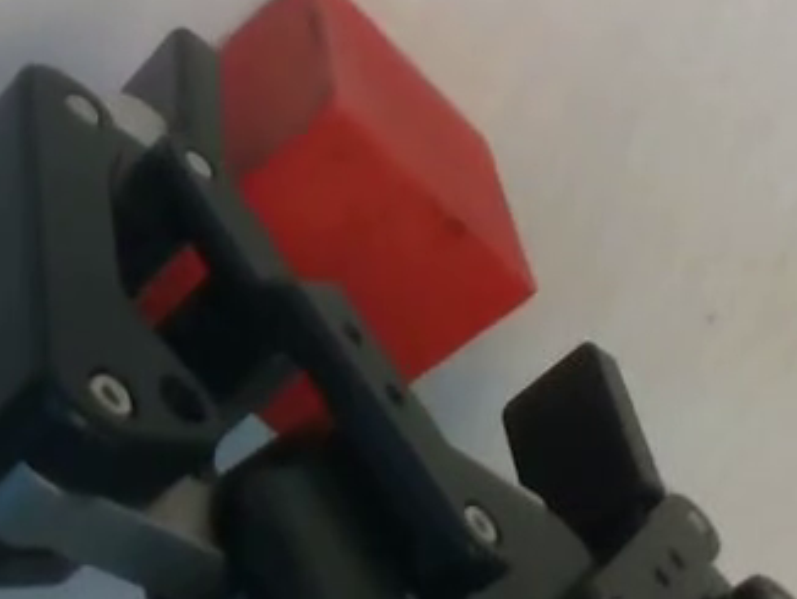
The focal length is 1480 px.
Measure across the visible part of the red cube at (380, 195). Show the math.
Physical span ≈ 6.7 cm
Opposite edges: (232, 38), (497, 319)
Span in the image = √((497 − 232)² + (319 − 38)²) = 386 px
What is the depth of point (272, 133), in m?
0.221
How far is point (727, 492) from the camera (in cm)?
33.0
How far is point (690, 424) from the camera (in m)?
0.317
